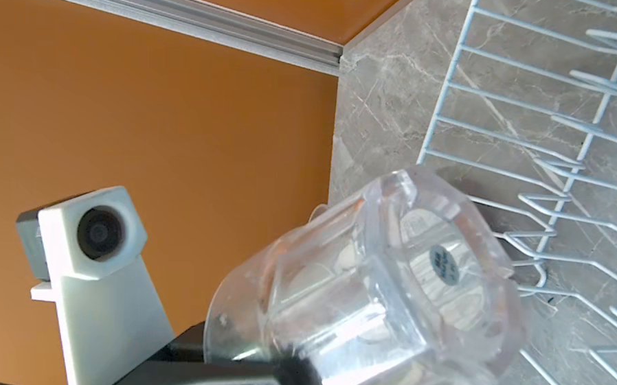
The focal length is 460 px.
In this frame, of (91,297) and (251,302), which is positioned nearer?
(251,302)

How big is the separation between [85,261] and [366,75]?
590 millimetres

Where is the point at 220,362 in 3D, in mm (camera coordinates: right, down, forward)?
(-31, 56, 164)

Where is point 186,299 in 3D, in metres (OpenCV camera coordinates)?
(-0.193, 0.158, 0.735)

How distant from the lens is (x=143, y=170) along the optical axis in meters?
0.72

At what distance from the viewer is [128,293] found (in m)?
0.20

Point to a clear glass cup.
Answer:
(383, 309)

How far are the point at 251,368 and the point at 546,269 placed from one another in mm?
310

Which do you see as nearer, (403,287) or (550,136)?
(403,287)

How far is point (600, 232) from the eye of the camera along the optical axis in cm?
34.1

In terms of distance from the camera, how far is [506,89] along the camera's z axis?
1.463ft

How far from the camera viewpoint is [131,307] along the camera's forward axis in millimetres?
204

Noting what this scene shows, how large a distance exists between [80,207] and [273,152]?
0.63 metres

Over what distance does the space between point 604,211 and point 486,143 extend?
5.50 inches

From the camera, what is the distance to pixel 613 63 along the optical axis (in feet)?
1.15

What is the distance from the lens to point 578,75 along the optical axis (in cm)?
36.6

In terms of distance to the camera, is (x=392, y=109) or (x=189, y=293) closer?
(x=392, y=109)

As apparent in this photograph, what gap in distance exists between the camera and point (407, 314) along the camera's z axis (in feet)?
0.41
